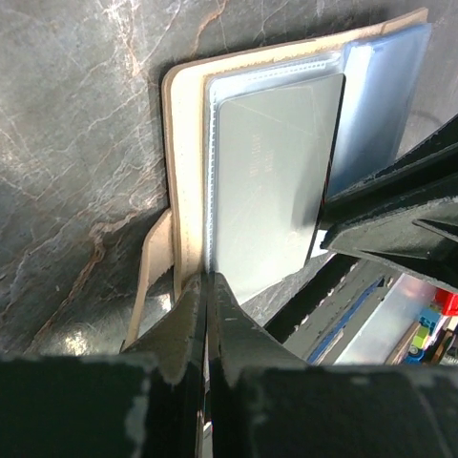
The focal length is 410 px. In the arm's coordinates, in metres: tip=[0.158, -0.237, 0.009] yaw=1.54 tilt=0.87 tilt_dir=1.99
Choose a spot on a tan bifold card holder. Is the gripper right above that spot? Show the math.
Tan bifold card holder: at (174, 242)
Spot straight below the gripper: (196, 275)
Error right in the image ~ -0.013 m
Error up in the image ~ 0.022 m
Image right, in the arm's axes = (cos(yaw), sin(yaw)) = (cos(1.54), sin(1.54)) = (0.031, 1.000)
Image up, in the arm's axes = (-sin(yaw), cos(yaw)) = (-1.000, 0.031)
Move = error right * image right + error up * image up = -0.013 * (0.031, 1.000) + 0.022 * (-1.000, 0.031) = (-0.022, -0.012) m
Goal = tip + move = (0.158, -0.237) + (-0.022, -0.012) = (0.136, -0.249) m
Distance to move = sqrt((-0.022)**2 + (-0.012)**2) = 0.025 m
Lined up (within 0.02 m)? 0.025 >= 0.02, so no
